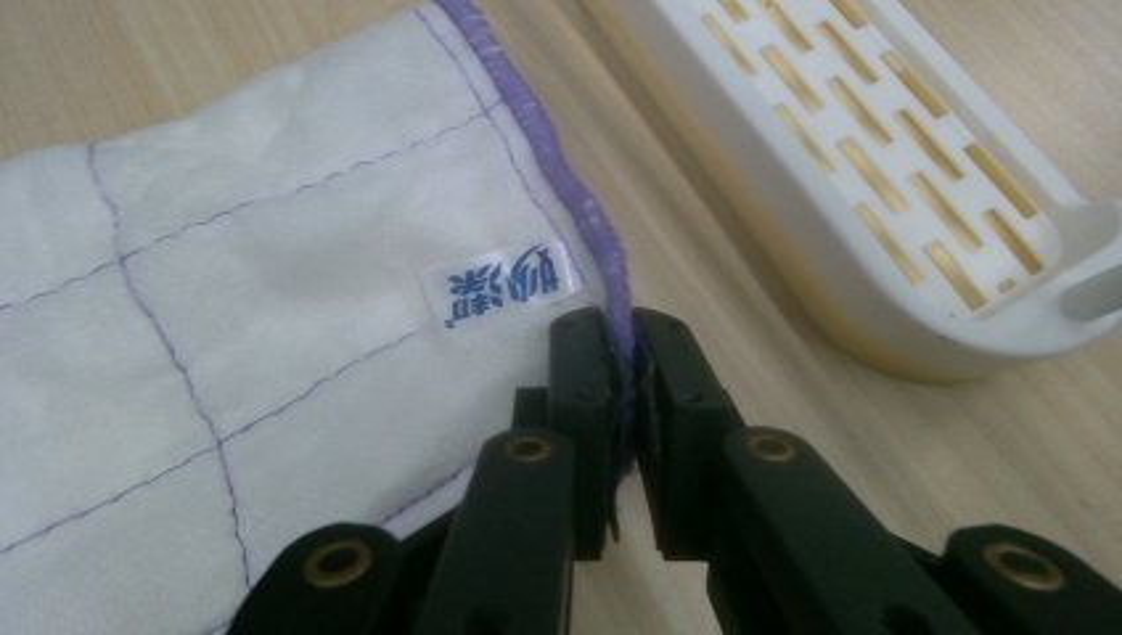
Prompt: Should the operator aim the camera further left or right to frame the cloth at pixel (297, 263) in the middle?
Response: Left.

Prompt: If someone blew on the cloth at pixel (297, 263) from the side facing the middle of the photo, which way would it drift in the image, left or right?
Response: Left.

